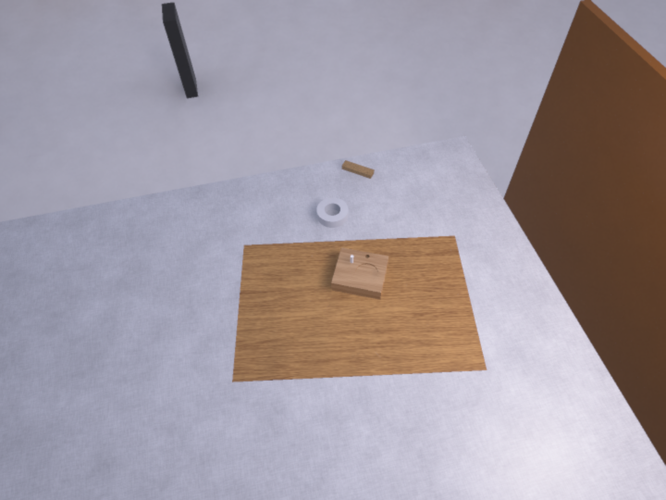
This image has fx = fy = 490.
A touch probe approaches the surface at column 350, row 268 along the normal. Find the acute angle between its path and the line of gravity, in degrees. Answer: 0
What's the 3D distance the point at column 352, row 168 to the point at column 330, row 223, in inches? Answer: 6.2
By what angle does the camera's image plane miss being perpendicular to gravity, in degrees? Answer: 36
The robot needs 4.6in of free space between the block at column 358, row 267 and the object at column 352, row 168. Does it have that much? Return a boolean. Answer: True
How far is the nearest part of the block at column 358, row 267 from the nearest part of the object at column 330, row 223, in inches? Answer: 2.7
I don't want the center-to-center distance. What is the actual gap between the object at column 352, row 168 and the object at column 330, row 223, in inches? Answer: 3.7
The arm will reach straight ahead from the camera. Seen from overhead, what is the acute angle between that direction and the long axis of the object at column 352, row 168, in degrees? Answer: 62
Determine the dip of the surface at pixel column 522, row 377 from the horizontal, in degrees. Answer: 0
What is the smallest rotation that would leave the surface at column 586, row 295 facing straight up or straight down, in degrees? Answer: 90
